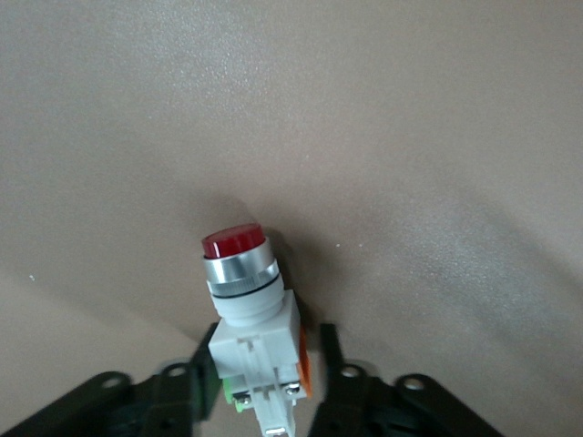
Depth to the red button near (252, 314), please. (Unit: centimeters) 12.7 cm
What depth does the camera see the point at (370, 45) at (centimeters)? 13.6 cm
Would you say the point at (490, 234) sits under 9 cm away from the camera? no
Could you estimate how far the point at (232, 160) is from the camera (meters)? 0.147 m
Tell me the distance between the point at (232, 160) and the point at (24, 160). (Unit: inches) 3.5 in
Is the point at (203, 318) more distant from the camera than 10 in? no
